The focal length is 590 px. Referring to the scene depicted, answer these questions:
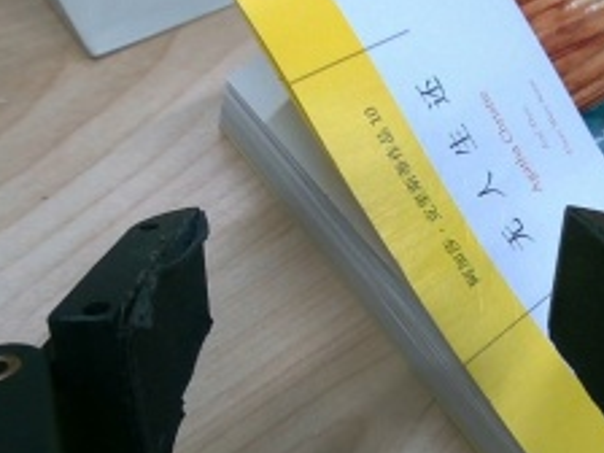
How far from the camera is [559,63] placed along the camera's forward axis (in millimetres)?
150

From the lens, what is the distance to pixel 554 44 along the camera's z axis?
151 millimetres

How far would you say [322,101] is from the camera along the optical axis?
12.8 centimetres

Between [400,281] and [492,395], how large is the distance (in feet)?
0.10

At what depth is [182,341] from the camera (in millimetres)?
90

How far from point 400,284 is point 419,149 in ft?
0.10

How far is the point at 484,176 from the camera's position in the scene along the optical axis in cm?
13.3

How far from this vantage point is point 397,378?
138mm

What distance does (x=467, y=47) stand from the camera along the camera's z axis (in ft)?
0.47

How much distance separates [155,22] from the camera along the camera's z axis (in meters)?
0.18

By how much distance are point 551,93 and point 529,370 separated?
0.233 ft

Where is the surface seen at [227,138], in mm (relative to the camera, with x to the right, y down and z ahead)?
(-20, -24, 165)

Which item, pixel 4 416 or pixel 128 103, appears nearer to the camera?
pixel 4 416

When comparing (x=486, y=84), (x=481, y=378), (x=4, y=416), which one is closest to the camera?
(x=4, y=416)

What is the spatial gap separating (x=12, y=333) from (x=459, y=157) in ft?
0.35

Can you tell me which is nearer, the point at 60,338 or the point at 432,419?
the point at 60,338

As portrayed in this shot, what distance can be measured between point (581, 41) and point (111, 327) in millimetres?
142

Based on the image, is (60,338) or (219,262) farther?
(219,262)

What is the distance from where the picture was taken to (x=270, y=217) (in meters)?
0.15

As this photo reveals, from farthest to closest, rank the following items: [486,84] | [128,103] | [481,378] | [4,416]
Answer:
[128,103]
[486,84]
[481,378]
[4,416]

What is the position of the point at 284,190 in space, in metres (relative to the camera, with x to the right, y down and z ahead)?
(-0.004, -0.009, 0.153)

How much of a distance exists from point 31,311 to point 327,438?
0.07 m

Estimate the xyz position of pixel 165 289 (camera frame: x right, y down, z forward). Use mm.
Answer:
(-19, 9, 84)
